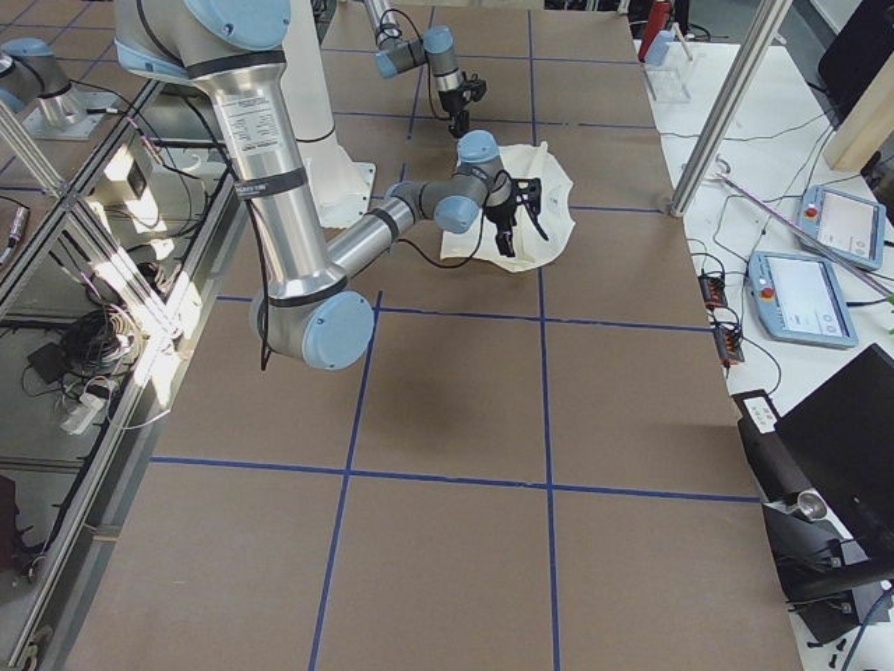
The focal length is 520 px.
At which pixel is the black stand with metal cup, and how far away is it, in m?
(831, 585), 0.912 m
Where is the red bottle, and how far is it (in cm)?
(655, 21), 198.1 cm
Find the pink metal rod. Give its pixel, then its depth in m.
(806, 232), 1.502 m
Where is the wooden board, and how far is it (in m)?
(868, 127), 1.592 m
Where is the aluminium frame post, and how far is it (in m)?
(768, 24), 1.014 m
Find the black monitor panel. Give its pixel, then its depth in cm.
(841, 429), 86.5 cm
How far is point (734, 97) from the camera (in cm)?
113.6
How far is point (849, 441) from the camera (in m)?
0.85
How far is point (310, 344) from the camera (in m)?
0.71
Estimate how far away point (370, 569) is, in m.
0.92
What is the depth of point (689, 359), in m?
1.17
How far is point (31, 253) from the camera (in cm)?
142.3
